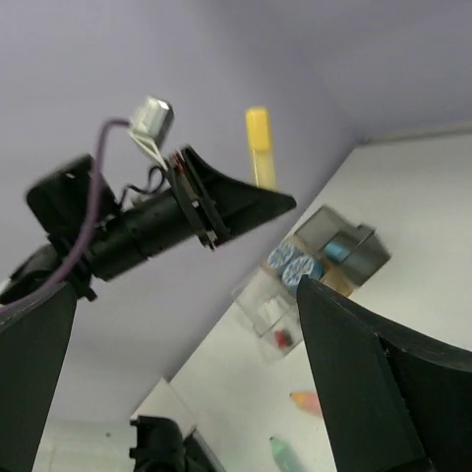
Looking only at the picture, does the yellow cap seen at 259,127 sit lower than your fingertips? No
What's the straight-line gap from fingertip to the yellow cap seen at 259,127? About 268 millimetres
